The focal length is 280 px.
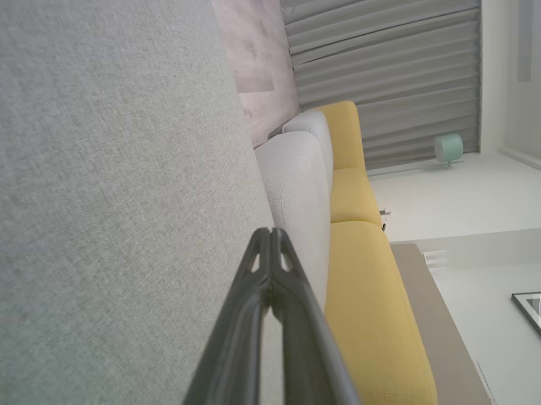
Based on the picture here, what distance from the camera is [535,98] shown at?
8.557 feet

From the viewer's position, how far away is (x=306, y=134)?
148.3cm

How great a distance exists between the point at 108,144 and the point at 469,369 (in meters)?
1.382

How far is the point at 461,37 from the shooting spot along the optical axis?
2944mm

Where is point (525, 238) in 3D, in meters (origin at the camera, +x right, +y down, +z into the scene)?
(1.661, 0.232, 1.738)

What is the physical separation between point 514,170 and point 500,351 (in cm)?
208.1

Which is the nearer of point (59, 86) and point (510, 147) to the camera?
point (59, 86)

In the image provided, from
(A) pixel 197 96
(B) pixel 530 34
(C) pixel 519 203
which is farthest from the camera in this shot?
(B) pixel 530 34

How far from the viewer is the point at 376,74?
3.235 m

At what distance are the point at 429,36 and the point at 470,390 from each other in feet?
11.094

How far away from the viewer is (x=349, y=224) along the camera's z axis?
1705 mm

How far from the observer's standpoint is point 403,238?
1954 mm

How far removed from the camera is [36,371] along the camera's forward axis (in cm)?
8.9

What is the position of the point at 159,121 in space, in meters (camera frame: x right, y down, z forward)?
(-0.071, -0.052, 0.176)

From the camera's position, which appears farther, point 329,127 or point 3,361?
point 329,127

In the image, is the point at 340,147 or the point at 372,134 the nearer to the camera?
the point at 340,147

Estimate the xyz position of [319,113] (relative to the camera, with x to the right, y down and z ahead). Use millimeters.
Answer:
(428, -774, 2436)

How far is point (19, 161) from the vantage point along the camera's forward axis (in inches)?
3.78

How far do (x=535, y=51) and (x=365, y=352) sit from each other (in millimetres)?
3364

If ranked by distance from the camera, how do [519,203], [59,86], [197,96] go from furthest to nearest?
1. [519,203]
2. [197,96]
3. [59,86]

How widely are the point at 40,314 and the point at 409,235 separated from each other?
85.55 inches

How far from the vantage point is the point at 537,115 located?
8.513ft

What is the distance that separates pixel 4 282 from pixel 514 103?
13.392ft
